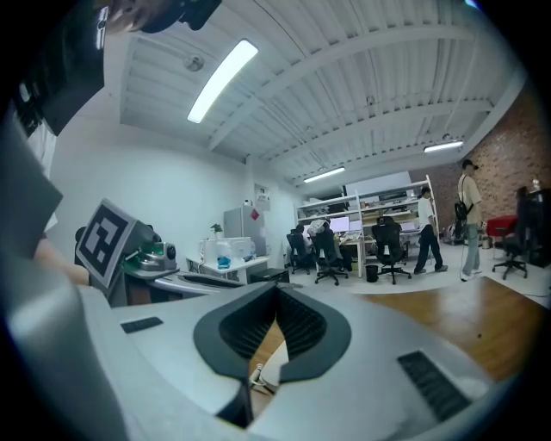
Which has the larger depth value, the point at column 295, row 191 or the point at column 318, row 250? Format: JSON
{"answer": "point at column 295, row 191"}

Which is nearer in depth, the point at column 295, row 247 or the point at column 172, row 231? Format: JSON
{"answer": "point at column 172, row 231"}

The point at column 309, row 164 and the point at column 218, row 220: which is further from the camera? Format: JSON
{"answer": "point at column 309, row 164"}

